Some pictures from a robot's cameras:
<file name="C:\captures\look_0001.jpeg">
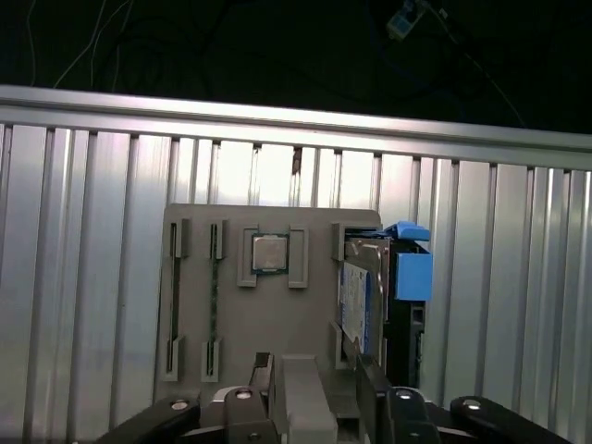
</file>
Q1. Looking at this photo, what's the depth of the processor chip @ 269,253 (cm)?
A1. 34.1

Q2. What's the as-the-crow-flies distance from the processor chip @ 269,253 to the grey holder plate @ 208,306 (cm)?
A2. 7.8

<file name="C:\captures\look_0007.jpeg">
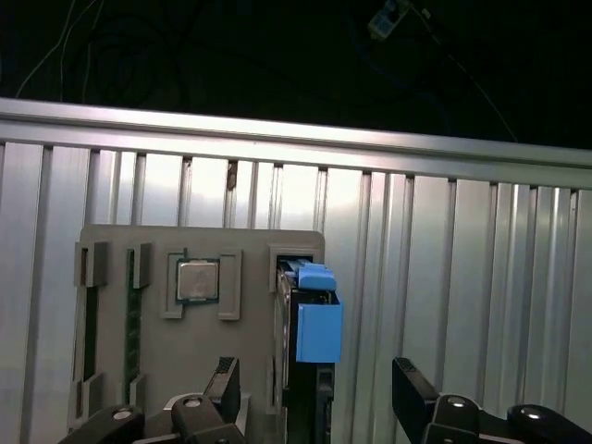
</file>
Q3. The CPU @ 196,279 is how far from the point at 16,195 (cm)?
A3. 17.3

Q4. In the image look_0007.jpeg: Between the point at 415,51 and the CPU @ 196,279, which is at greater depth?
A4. point at 415,51

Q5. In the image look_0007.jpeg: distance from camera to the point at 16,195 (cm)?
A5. 31.0

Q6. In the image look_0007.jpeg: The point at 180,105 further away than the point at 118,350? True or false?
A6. true

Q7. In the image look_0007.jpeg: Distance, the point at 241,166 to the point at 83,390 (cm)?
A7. 22.0

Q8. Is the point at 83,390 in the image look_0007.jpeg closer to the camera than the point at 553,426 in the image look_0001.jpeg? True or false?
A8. true

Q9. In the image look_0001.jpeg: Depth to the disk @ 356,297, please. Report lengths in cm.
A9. 27.1

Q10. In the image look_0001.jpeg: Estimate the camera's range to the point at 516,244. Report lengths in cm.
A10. 36.9

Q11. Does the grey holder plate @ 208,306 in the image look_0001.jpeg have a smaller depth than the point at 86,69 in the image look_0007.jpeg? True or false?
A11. true

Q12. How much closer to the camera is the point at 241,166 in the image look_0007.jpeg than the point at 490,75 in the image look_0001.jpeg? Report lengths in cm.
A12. 89.5

